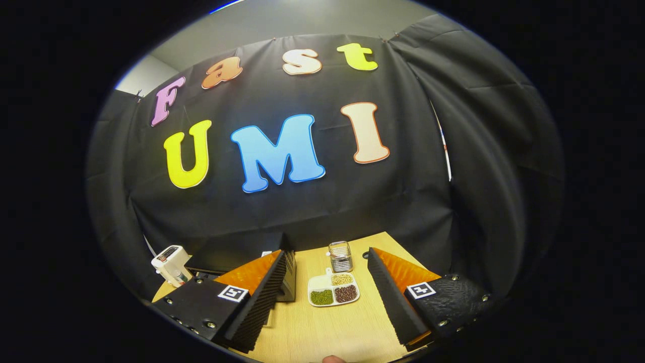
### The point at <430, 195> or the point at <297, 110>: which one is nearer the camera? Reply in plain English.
Looking at the point at <430, 195> and the point at <297, 110>, the camera sits closer to the point at <297, 110>.

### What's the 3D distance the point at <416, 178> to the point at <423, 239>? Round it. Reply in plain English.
The vector from the point at <416, 178> to the point at <423, 239> has a length of 15 inches.

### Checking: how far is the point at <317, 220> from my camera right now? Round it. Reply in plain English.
From the viewpoint of this photo, the point at <317, 220> is 26 inches away.

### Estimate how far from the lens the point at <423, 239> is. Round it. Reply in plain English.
Judging by eye, the point at <423, 239> is 27 inches from the camera.

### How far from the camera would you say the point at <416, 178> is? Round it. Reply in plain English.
The point at <416, 178> has a depth from the camera of 26 inches.

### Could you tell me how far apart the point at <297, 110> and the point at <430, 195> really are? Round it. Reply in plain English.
The distance from the point at <297, 110> to the point at <430, 195> is 29 inches.

